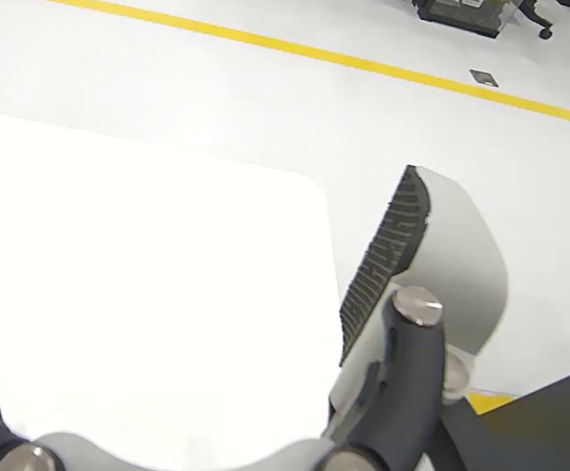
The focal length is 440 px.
Does the camera see the spot at (501, 24) at a greater distance than the spot at (299, 23)? Answer yes or no.
Answer:
Yes
Tell me: the spot at (323, 270) or the spot at (156, 54), which is nearer the camera?
Answer:
The spot at (323, 270)
The spot at (501, 24) is how far from the spot at (156, 54)?
Answer:
2.10 m
Which is at less depth: the spot at (255, 4) or the spot at (242, 114)?
Answer:
The spot at (242, 114)
Find the distance between the spot at (323, 270) and the spot at (255, 4).
Answer:
2.02 m
